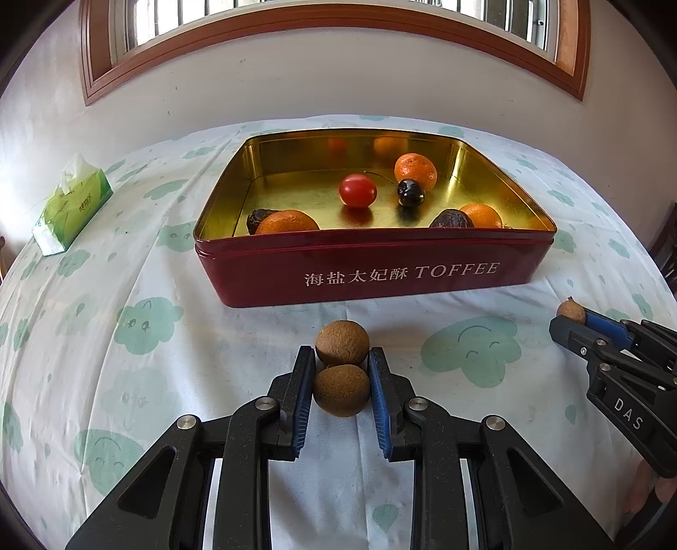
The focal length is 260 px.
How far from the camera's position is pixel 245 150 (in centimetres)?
21.6

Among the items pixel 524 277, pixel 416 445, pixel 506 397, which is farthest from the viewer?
pixel 524 277

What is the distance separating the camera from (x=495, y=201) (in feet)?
0.68

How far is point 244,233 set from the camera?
19.6cm

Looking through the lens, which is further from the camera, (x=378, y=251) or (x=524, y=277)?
(x=524, y=277)

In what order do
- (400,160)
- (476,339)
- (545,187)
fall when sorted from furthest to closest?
(545,187)
(400,160)
(476,339)

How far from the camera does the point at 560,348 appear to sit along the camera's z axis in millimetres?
128

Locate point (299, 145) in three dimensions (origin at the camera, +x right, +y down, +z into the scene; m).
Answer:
(-0.043, -0.146, 0.240)

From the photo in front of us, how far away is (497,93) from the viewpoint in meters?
0.45

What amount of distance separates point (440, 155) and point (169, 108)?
2.254ft

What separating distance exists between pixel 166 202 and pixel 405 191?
0.26m

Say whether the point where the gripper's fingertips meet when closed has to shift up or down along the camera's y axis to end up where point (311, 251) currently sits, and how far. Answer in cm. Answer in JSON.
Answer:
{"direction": "up", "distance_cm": 5.1}

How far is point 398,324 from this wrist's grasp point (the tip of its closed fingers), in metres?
0.04

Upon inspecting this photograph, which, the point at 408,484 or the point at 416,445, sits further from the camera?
the point at 408,484

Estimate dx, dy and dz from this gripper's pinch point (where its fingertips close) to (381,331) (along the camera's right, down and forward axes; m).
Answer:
(0.023, -0.010, 0.011)

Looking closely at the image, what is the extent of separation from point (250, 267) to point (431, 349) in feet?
0.35

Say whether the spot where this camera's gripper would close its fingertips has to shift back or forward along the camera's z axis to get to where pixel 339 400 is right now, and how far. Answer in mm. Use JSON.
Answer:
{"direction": "back", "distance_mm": 32}

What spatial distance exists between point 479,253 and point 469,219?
3.8 centimetres

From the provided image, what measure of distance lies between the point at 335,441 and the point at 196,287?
0.432 feet

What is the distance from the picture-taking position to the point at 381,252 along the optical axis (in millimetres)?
128

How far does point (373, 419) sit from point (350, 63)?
2.148 ft

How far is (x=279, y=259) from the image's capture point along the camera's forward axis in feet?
0.41

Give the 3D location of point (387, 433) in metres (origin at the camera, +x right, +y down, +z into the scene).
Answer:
(0.014, 0.044, 0.068)

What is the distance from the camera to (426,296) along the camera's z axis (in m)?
0.16

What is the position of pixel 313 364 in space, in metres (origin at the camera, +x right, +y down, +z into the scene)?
(-0.012, 0.035, 0.114)

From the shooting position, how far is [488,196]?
21.7 centimetres

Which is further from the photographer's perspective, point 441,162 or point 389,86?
point 389,86
